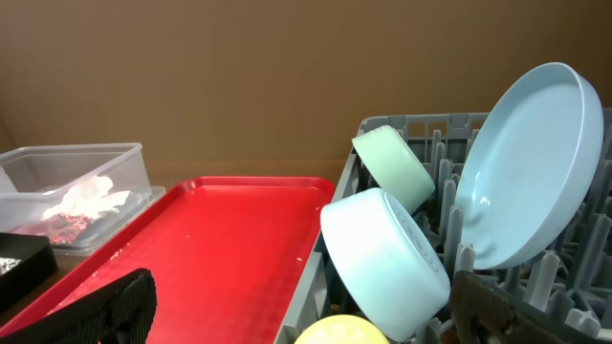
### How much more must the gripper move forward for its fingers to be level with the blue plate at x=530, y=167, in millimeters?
Roughly 189 mm ahead of the tips.

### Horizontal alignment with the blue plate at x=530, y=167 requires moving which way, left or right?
For the blue plate at x=530, y=167, it's right.

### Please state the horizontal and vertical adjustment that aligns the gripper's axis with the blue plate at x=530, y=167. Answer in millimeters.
It's 208 mm to the right and 43 mm down in the gripper's frame.

